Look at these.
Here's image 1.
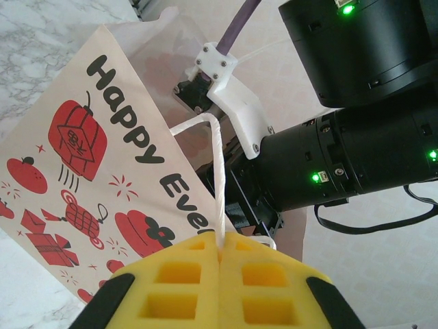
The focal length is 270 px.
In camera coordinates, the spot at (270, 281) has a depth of 7.2 cm.
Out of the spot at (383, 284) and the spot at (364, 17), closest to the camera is the spot at (364, 17).
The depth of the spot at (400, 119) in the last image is 13.3 cm.
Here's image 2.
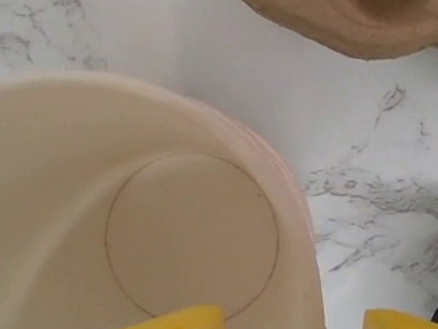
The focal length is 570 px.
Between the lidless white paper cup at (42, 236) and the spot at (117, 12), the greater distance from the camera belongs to the spot at (117, 12).
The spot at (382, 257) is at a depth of 26.0 cm.
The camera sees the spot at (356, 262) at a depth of 26.2 cm.
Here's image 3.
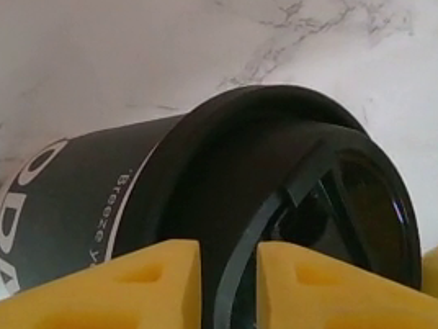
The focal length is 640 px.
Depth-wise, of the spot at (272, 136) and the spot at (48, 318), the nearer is the spot at (48, 318).
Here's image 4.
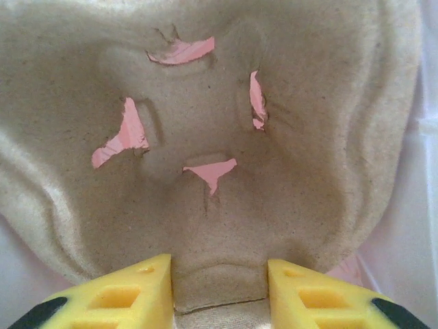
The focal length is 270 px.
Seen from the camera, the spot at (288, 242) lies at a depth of 9.0 cm.
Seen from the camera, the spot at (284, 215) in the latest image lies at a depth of 9.5 cm.
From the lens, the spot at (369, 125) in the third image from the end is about 26.0 cm away.
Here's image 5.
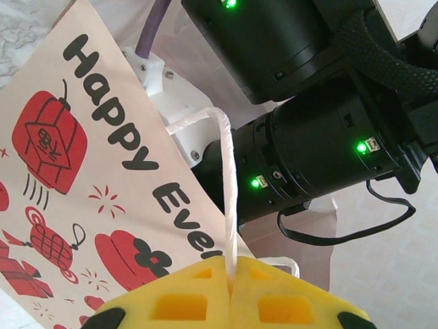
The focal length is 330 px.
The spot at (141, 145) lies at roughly 15.5 cm from the camera.
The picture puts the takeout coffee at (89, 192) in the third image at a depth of 15.5 cm.
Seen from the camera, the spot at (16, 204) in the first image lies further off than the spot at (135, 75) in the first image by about 11.4 cm.
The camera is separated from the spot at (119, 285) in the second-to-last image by 7.1 cm.
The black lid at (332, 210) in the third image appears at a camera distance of 14.2 cm.
